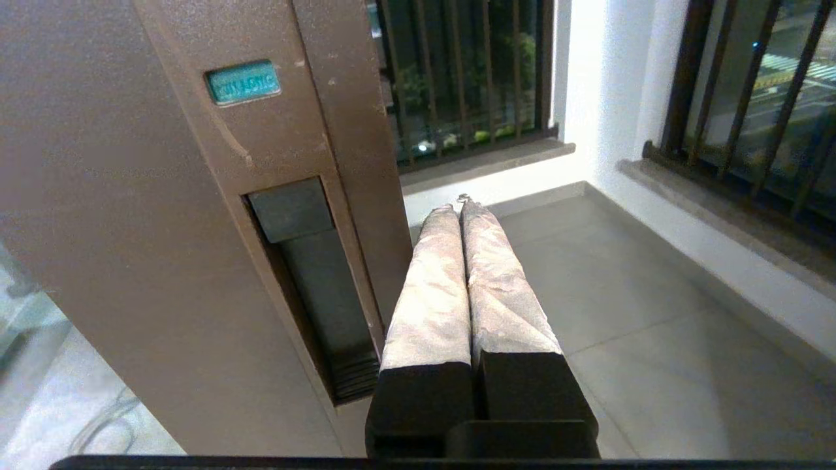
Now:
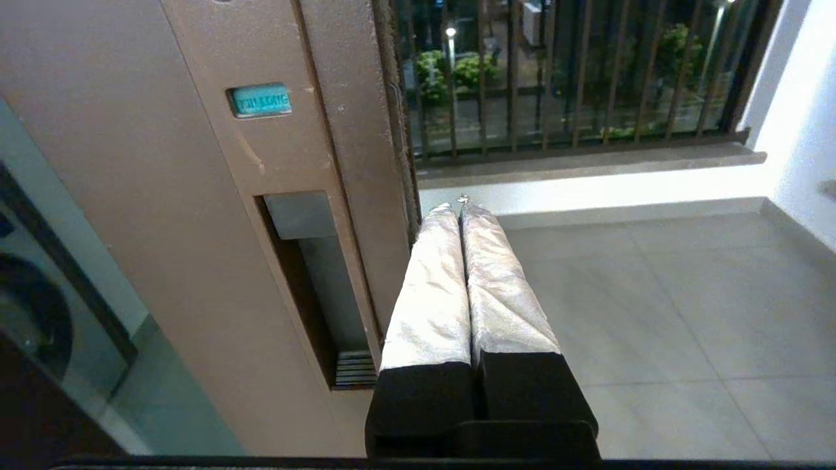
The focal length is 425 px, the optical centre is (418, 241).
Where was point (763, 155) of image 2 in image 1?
[572, 146]
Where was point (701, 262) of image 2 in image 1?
[541, 249]
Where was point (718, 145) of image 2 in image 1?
[537, 142]
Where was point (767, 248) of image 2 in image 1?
[591, 225]
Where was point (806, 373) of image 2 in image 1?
[630, 330]
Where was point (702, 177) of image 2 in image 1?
[529, 172]
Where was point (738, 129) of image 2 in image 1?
[550, 125]
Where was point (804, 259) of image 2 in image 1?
[619, 229]
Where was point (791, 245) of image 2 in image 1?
[609, 219]
